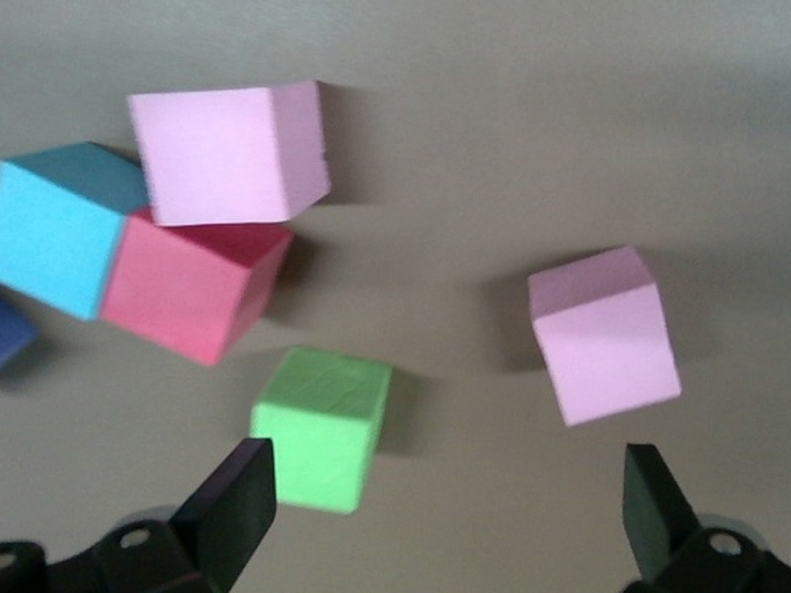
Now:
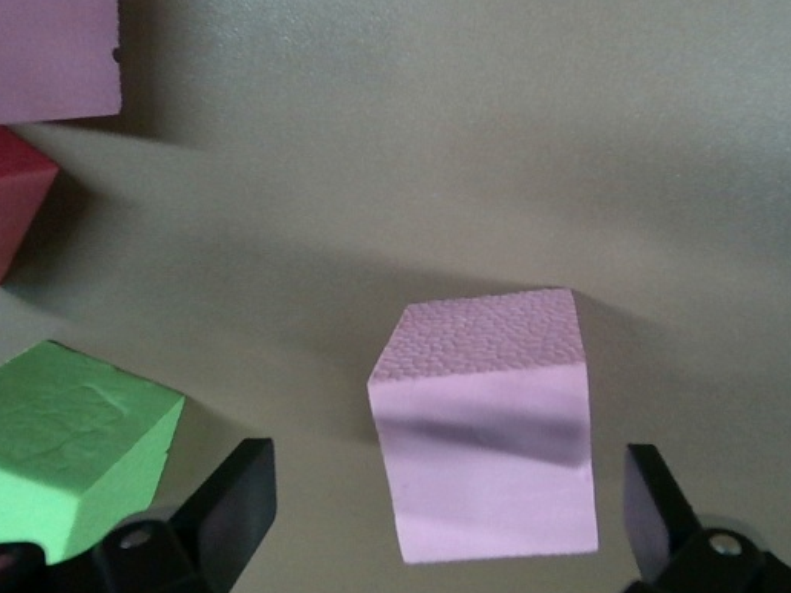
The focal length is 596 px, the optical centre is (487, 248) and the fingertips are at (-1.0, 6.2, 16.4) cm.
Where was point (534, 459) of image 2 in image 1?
[633, 347]
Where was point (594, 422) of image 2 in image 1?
[667, 321]
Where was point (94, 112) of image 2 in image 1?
[313, 198]
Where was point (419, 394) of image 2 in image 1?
[561, 321]
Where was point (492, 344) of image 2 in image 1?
[593, 285]
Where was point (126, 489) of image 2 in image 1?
[376, 425]
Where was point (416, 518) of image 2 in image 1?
[571, 395]
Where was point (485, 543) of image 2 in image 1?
[614, 402]
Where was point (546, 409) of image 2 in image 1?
[633, 316]
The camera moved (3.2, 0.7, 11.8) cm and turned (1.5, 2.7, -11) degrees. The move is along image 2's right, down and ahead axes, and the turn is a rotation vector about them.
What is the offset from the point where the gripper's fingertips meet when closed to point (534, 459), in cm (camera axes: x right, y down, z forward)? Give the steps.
Same point in image 1: (633, 347)
Lens distortion: small
Without the rotation = (633, 347) rotated by (-1.5, -2.7, 11) degrees = (582, 385)
Disparity in y = 385 - 459 = -74 px
Pixels from centre = 385 - 248 = 137 px
Depth = (focal length * move down - pixels from centre * move ahead) / disparity = (596 * 0.7 - 137 * 11.8) / (-74) = (417.2 - 1616.6) / (-74) = -1199.4 / (-74) = 16.2 cm
Right of the camera = (x - centre x) * depth / focal length = (534 - 487) * 16.2 / 596 = 1.3 cm
Down from the camera = (y - centre y) * depth / focal length = (459 - 248) * 16.2 / 596 = 5.7 cm
Offset = (right, down, depth) - fingertips = (1.3, 5.7, 16.2) - (-1.0, 6.2, 16.4) = (2.3, -0.5, -0.2) cm
Between the fingers? maybe
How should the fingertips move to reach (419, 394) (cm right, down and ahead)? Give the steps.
Same point in image 1: (561, 321)
Lens distortion: small
Without the rotation = (561, 321) rotated by (-1.5, -2.7, 11) degrees = (516, 347)
Disparity in x = 516 - 419 = 97 px
Pixels from centre = 516 - 487 = 29 px
Depth = (focal length * move right - pixels from centre * move ahead) / disparity = (596 * 3.2 - 29 * 11.8) / 97 = (1907.2 - 342.2) / 97 = 1565 / 97 = 16.1 cm
Right of the camera = (x - centre x) * depth / focal length = (419 - 487) * 16.1 / 596 = -1.8 cm
Down from the camera = (y - centre y) * depth / focal length = (394 - 248) * 16.1 / 596 = 3.9 cm
Offset = (right, down, depth) - fingertips = (-1.8, 3.9, 16.1) - (-1.0, 6.2, 16.4) = (-0.8, -2.3, -0.3) cm
Between the fingers? no
